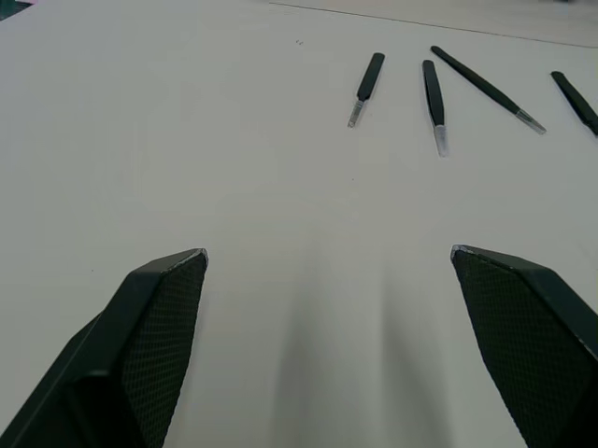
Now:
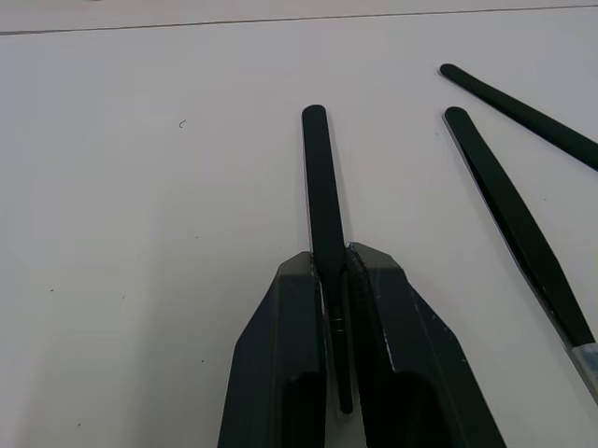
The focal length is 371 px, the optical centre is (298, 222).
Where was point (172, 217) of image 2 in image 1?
[291, 66]
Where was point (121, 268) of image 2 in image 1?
[269, 75]
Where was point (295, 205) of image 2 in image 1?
[342, 72]
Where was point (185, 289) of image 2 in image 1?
[293, 84]
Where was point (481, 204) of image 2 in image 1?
[421, 87]
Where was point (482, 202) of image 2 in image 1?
[422, 86]
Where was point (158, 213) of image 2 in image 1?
[285, 64]
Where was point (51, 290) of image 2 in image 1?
[242, 76]
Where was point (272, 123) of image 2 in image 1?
[340, 47]
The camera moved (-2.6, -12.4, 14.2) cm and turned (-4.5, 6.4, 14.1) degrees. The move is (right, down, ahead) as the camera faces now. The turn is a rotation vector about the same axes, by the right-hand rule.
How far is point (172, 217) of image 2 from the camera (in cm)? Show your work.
In image 1: (291, 66)
Lens distortion: small
Corrected for the turn = (291, 66) rotated by (4.5, -6.4, -14.1) degrees = (205, 40)
Parallax in y = 40 - 217 = -177 px
Pixels from centre = 40 - 222 = -182 px
Depth = (focal length * move down - pixels from centre * move ahead) / parallax = (371 * (-12.4) - (-182) * 14.2) / (-177) = (-4600.4 - (-2584.4)) / (-177) = -2016 / (-177) = 11.4 cm
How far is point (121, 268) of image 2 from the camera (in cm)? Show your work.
In image 1: (269, 75)
Lens distortion: small
Corrected for the turn = (269, 75) rotated by (4.5, -6.4, -14.1) degrees = (184, 54)
Parallax in y = 54 - 268 = -214 px
Pixels from centre = 54 - 222 = -168 px
Depth = (focal length * move down - pixels from centre * move ahead) / parallax = (371 * (-12.4) - (-168) * 14.2) / (-214) = (-4600.4 - (-2385.6)) / (-214) = -2214.8 / (-214) = 10.3 cm
